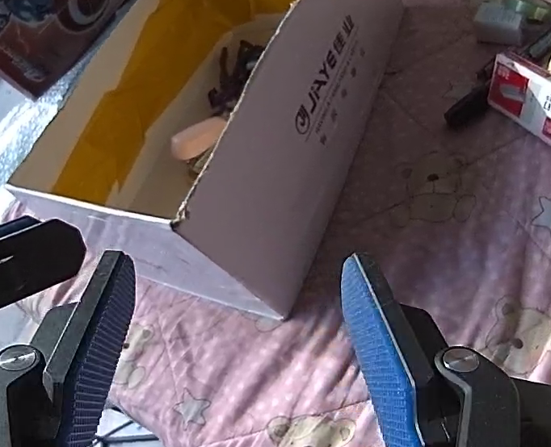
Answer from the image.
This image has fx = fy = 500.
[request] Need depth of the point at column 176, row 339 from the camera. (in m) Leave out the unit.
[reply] 0.355
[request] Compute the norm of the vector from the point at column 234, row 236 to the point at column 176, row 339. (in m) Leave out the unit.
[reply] 0.129
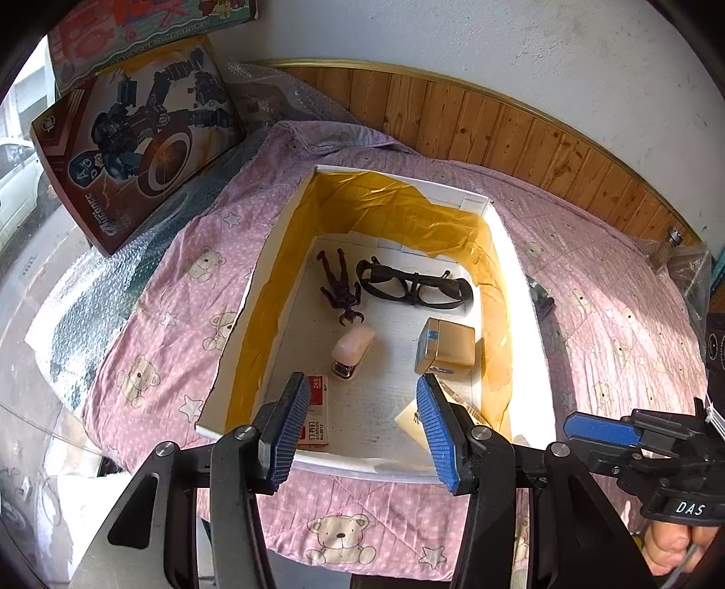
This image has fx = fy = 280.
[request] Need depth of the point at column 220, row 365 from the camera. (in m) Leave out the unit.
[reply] 0.154
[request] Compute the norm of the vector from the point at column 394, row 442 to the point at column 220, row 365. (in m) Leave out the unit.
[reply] 0.178
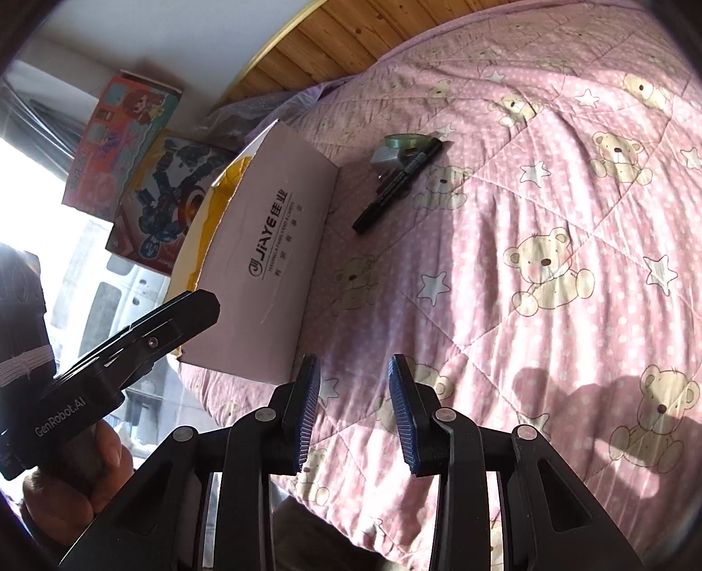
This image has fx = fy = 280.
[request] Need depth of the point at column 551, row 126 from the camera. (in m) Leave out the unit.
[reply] 0.171
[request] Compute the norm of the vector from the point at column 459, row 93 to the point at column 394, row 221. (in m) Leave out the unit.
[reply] 0.209
